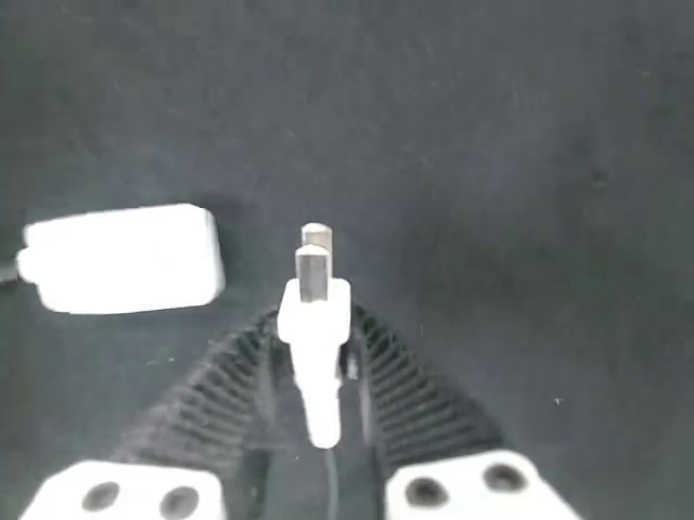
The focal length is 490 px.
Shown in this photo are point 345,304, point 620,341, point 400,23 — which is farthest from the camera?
point 620,341

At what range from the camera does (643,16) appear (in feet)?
0.549

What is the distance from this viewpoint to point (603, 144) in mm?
173

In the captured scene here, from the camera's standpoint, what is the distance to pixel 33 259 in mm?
148

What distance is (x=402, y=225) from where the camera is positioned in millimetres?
173

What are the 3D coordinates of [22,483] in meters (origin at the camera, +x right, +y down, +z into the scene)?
(-0.115, 0.083, 0.177)

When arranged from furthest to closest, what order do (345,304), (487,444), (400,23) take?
(400,23) → (345,304) → (487,444)

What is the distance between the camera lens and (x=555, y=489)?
192 millimetres

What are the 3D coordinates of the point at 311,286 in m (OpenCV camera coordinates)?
(-0.007, 0.008, 0.114)

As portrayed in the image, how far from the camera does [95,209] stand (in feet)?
0.540

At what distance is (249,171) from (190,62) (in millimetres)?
39

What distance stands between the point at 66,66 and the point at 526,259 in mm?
167

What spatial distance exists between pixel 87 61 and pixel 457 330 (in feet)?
0.504

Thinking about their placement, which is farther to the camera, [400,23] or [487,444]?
[400,23]

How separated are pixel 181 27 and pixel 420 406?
5.40 inches

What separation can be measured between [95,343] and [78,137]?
70 millimetres

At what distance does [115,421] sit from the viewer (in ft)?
0.577

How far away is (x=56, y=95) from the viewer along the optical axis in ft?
0.518

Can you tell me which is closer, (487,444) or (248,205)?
(487,444)

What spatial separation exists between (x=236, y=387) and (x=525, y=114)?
5.27 inches

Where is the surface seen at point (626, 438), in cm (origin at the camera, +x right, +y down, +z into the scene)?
(11.0, 7.2, 19.1)

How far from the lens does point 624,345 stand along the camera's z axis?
186 millimetres

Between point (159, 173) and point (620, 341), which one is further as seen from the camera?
point (620, 341)
